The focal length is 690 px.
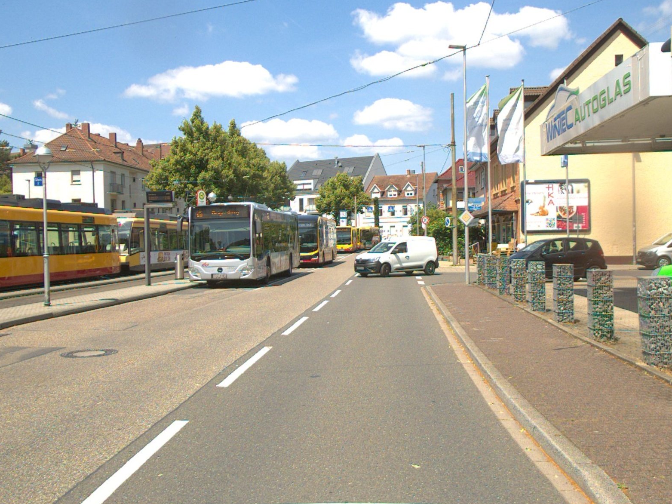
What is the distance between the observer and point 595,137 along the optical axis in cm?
1814

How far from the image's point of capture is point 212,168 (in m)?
66.5

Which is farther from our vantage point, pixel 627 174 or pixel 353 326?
pixel 627 174

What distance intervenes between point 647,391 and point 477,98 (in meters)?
21.2

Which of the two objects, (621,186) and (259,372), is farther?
(621,186)

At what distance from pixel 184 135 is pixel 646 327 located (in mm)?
66924

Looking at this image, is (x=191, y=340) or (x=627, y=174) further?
(x=627, y=174)

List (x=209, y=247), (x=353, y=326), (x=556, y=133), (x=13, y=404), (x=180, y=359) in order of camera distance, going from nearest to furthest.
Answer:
(x=13, y=404) < (x=180, y=359) < (x=353, y=326) < (x=556, y=133) < (x=209, y=247)

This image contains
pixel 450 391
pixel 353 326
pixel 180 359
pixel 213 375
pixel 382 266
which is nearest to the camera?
pixel 450 391

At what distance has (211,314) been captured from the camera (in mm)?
15040

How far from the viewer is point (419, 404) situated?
6.72 meters

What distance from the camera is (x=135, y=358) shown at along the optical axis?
934 cm

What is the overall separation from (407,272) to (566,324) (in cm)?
2281

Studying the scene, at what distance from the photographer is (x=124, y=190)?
78.8 metres

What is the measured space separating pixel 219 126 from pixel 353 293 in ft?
173

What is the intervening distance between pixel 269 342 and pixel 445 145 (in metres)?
34.2

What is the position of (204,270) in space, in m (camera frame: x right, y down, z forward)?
(-4.75, 0.65, 25.06)

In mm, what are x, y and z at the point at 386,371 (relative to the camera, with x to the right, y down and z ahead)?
(606, 1360, 8329)

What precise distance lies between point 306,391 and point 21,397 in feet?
9.33

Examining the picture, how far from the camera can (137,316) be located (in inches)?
589

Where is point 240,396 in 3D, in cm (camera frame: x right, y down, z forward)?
(-96, 138, 696)

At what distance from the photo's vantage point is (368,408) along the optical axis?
21.1 feet

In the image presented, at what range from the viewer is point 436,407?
657cm
